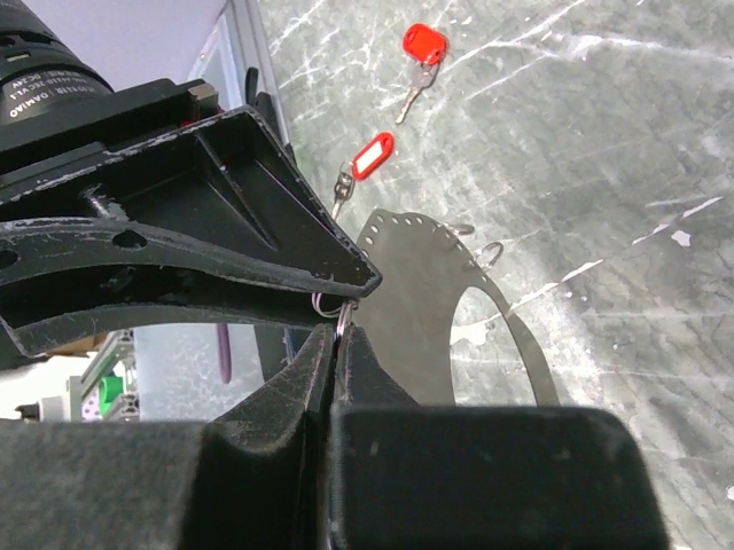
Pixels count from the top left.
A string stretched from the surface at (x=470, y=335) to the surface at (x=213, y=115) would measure 20.7 centimeters.
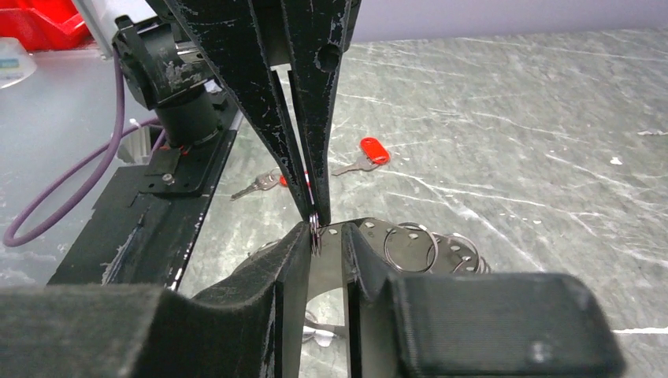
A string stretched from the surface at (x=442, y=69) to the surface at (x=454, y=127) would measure 14.7 centimeters.
